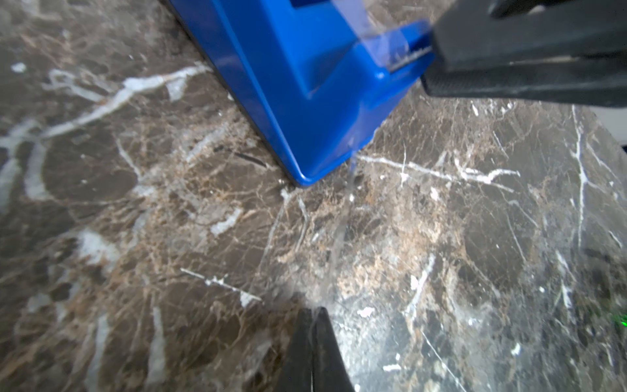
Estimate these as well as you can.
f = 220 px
<question>Find the distance between the blue tape dispenser at pixel (305, 84) and the spot at pixel (563, 54).
[A] 77 millimeters
[B] 47 millimeters</question>
<answer>[A]</answer>
<question>How far does the spot at pixel (169, 52) lie from the point of view of this shot?
[A] 54 millimeters
[B] 114 millimeters</question>
<answer>[B]</answer>
<question>So how far away from us is the spot at pixel (415, 202) in this picture?
[A] 145 millimeters
[B] 205 millimeters</question>
<answer>[A]</answer>
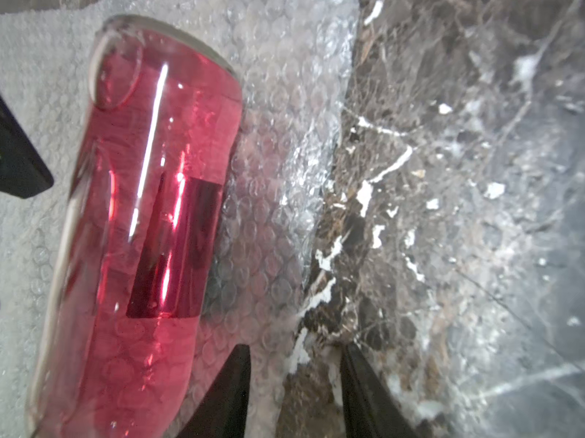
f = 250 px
<question>Find the distance between the spot at pixel (481, 241) and the wrap at pixel (281, 152).
[A] 85 millimeters
[B] 178 millimeters</question>
<answer>[A]</answer>
<question>How far does the wrap at pixel (281, 152) lie from the point of view of this shot?
[A] 161 millimeters
[B] 80 millimeters
[C] 229 millimeters
[D] 113 millimeters</question>
<answer>[D]</answer>
<question>So how far away from us is the spot at pixel (481, 241) in this picture?
[A] 85 millimeters
[B] 519 millimeters
[C] 156 millimeters
[D] 284 millimeters</question>
<answer>[A]</answer>
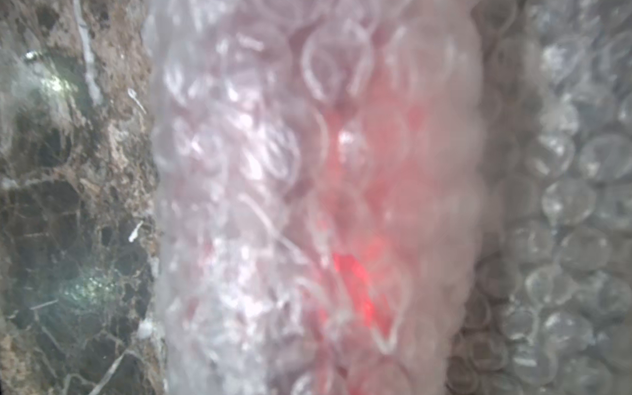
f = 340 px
<question>Find the distance between the spot at pixel (570, 379) and the spot at pixel (585, 320).
[A] 48 millimeters
[B] 27 millimeters
[C] 83 millimeters
[D] 16 millimeters</question>
<answer>[D]</answer>
<question>How far does the spot at pixel (585, 320) lie from the point of view of this shot?
[A] 88 millimeters
[B] 174 millimeters</question>
<answer>[A]</answer>
<question>So how far away from us is the spot at pixel (629, 331) in this picture?
[A] 26 millimeters
[B] 156 millimeters
[C] 85 millimeters
[D] 47 millimeters</question>
<answer>[C]</answer>
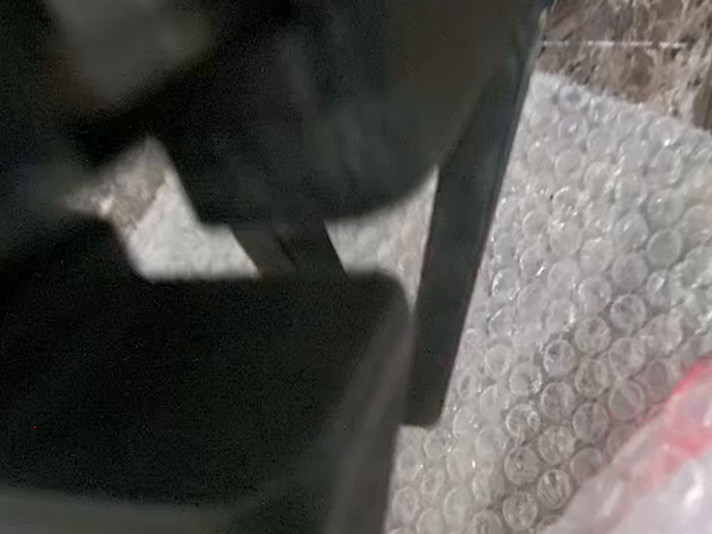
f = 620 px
<question>Find the distance between the spot at pixel (529, 325) and the spot at pixel (543, 310).</question>
<answer>6 millimeters.</answer>
<question>How far does the spot at pixel (556, 485) lie from the point of view of this shot?
[A] 157 millimeters
[B] 244 millimeters</question>
<answer>[A]</answer>
<question>So how far away from us is the spot at pixel (529, 325) in this picture?
[A] 174 millimeters
[B] 376 millimeters
[C] 810 millimeters
[D] 81 millimeters</question>
<answer>[A]</answer>
